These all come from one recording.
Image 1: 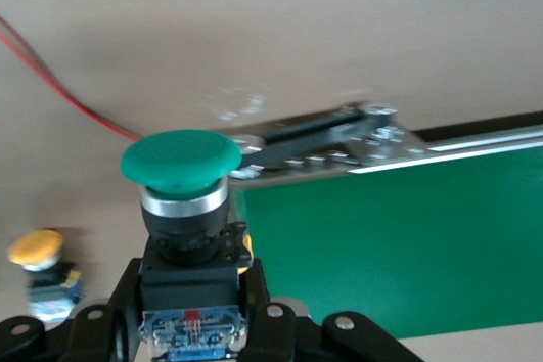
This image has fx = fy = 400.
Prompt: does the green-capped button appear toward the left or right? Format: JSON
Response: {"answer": "left"}

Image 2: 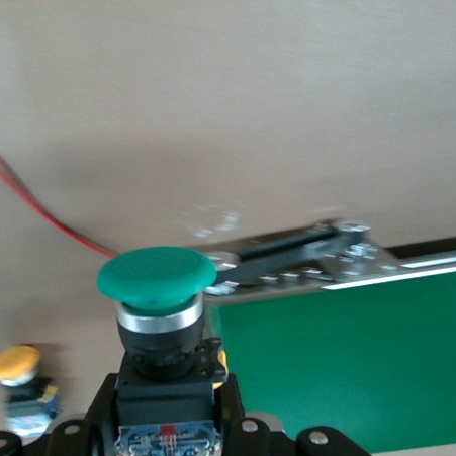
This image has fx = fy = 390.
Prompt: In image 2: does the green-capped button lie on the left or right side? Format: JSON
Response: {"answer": "left"}

